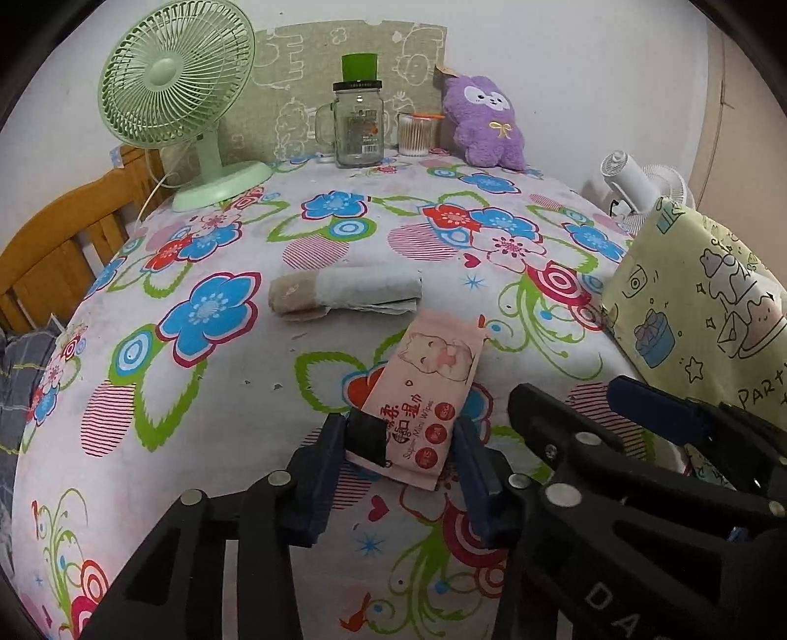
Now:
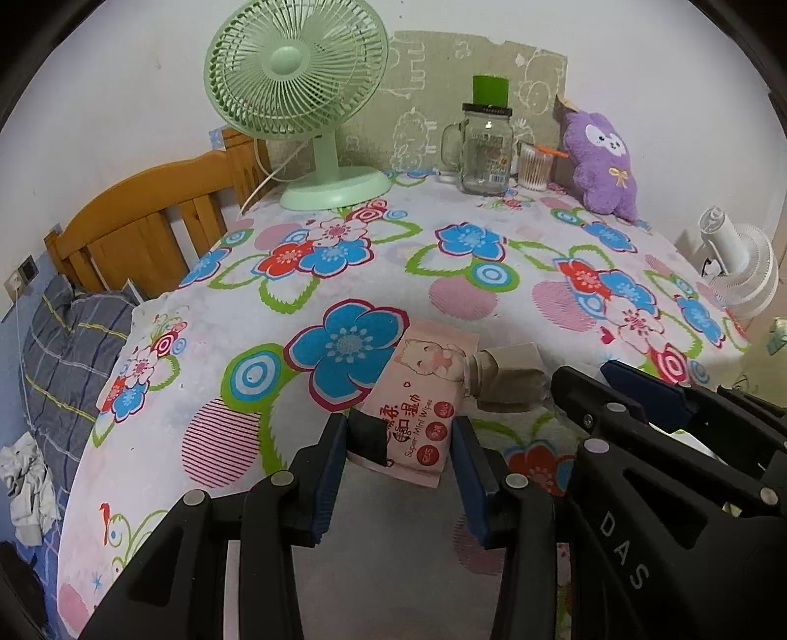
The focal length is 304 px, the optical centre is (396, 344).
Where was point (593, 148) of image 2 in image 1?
[472, 107]
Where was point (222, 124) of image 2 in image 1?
[118, 142]
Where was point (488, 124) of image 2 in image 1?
[359, 99]
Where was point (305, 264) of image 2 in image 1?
[183, 254]
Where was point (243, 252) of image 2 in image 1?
[135, 257]
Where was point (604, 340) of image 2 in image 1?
[467, 265]
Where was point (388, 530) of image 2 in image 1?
[230, 468]
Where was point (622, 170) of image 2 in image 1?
[504, 122]
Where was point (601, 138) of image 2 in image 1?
[481, 96]
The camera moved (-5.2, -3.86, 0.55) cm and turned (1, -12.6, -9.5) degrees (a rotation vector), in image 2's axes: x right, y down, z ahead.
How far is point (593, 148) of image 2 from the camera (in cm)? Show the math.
Match in image 1: (472, 107)
Lens distortion: too large to triangulate
Depth ≈ 34.2 cm
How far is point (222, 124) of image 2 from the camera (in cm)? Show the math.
Match in image 1: (118, 142)
Lens distortion: too large to triangulate
Depth ≈ 39.5 cm
